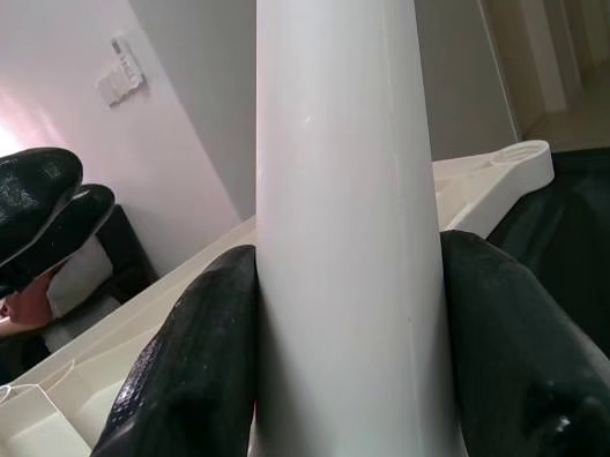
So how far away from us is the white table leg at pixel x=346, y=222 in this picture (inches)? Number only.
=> 3.0
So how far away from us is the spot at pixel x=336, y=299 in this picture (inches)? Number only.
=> 2.9
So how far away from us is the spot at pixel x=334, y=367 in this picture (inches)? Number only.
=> 2.9
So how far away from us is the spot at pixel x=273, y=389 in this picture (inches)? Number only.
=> 3.0
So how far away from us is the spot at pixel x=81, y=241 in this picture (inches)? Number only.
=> 8.1
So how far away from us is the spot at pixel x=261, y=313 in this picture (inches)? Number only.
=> 3.2
